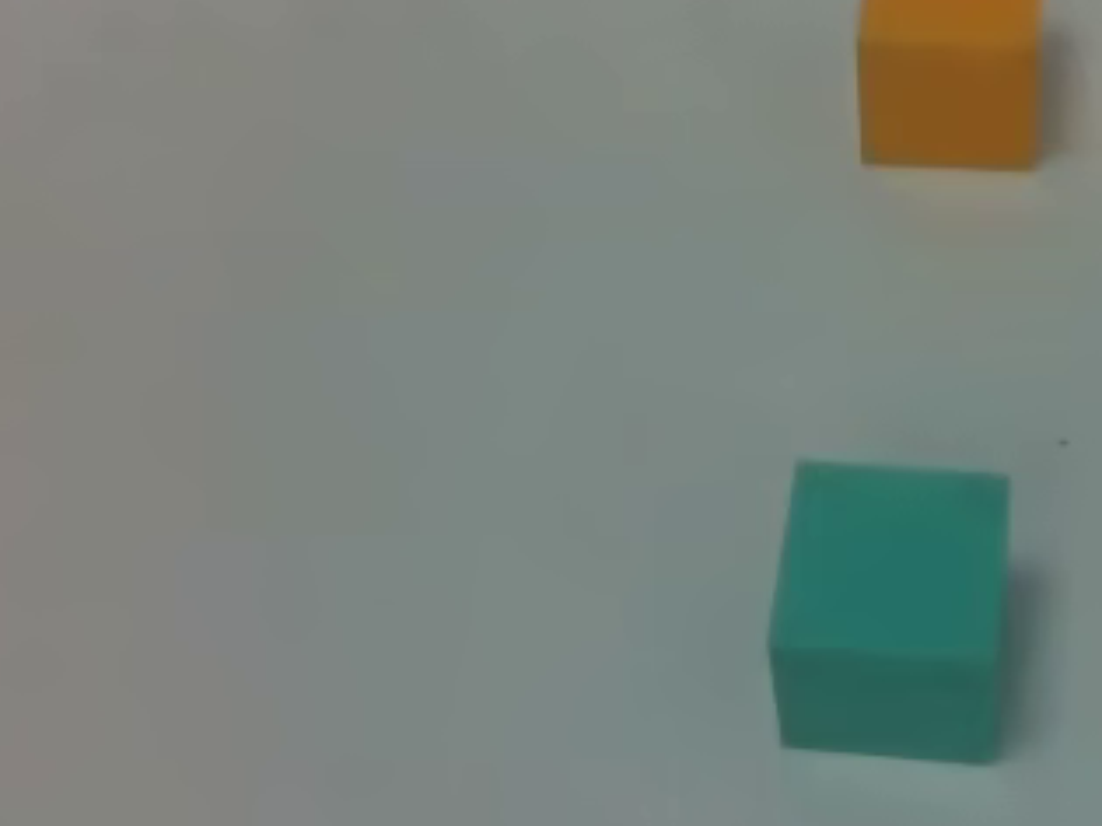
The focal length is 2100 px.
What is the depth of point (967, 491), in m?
0.38
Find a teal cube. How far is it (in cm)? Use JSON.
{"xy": [893, 607], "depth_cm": 37.0}
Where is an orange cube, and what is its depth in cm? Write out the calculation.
Pixel: (953, 47)
Endpoints: (858, 41), (1040, 45)
Apparent size = √((1040 − 858)² + (45 − 41)²) = 182 px
Actual size ≈ 3.9 cm
Distance from the camera = focal length × actual size ÷ apparent size = 2100 × 3.9 ÷ 182 = 45.0 cm
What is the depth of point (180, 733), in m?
0.40
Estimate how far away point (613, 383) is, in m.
0.45
